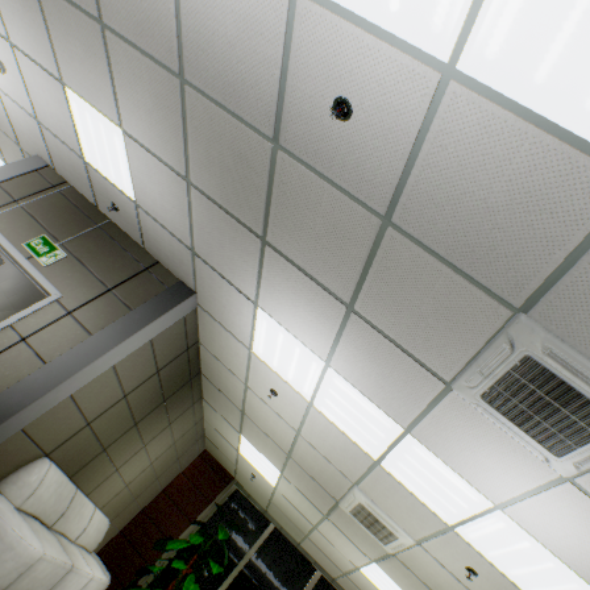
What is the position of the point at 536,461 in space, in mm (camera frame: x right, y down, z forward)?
(1796, 1230, 2981)

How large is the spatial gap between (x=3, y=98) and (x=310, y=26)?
19.3ft

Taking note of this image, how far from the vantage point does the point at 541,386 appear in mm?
2491

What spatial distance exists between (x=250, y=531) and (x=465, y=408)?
8171 millimetres

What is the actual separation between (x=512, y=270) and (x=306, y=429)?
403cm

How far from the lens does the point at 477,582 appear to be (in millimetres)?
4753

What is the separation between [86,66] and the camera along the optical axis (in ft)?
13.9

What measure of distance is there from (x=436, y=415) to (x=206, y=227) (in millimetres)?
2854

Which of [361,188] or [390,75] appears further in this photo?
[361,188]

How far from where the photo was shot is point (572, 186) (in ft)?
5.89

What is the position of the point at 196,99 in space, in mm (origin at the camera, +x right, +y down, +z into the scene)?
(-749, -1541, 3352)

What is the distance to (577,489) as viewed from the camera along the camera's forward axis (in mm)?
2850

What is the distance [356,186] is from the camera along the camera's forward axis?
2711 mm

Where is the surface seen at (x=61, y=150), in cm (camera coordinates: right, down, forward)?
(-306, -193, 594)

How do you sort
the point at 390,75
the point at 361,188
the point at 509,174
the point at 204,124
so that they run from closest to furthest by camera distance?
1. the point at 509,174
2. the point at 390,75
3. the point at 361,188
4. the point at 204,124

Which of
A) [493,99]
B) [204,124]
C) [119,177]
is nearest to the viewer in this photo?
[493,99]

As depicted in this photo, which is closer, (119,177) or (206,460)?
(119,177)

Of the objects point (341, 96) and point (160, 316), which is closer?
point (341, 96)

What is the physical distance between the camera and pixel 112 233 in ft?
19.6

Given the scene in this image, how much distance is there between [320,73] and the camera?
241 centimetres

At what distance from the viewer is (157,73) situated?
351 cm

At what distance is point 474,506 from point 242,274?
125 inches

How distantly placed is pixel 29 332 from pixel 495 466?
4896 mm
